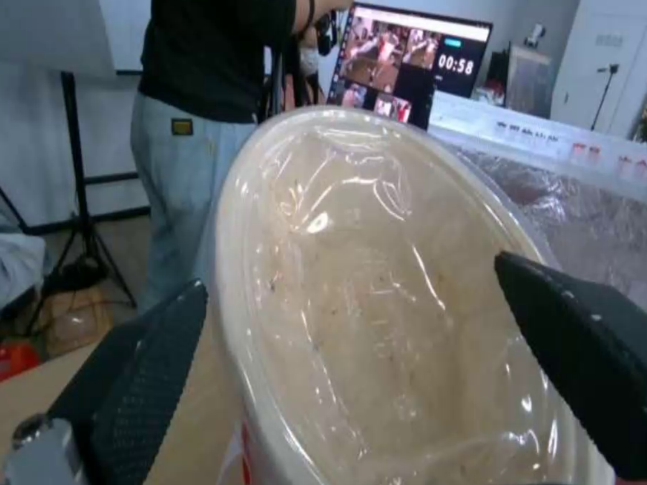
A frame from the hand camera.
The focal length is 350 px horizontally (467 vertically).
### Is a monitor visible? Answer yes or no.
yes

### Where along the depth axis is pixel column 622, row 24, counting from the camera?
roughly 4.05 m

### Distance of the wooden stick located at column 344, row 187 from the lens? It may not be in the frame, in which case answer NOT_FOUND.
NOT_FOUND

